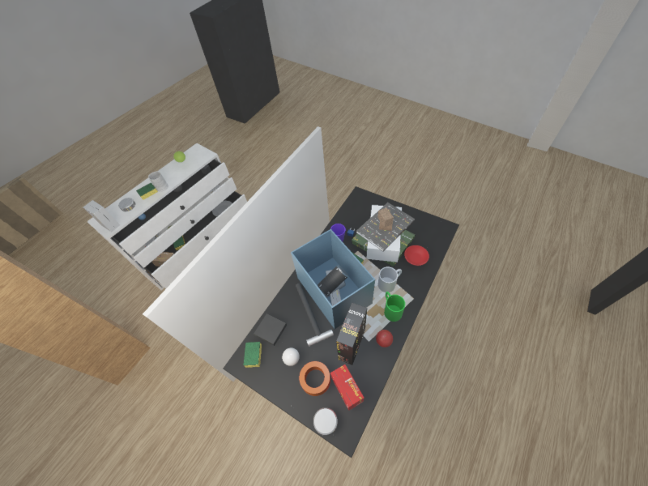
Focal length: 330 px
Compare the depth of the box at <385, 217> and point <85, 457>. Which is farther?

point <85, 457>

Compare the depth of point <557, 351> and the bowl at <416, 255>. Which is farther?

point <557, 351>

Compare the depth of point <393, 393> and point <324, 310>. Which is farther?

point <393, 393>

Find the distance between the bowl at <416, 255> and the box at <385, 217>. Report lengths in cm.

27

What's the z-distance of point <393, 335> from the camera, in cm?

134

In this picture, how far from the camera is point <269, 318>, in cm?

139

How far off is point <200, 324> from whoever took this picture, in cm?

142

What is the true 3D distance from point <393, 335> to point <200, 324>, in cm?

82

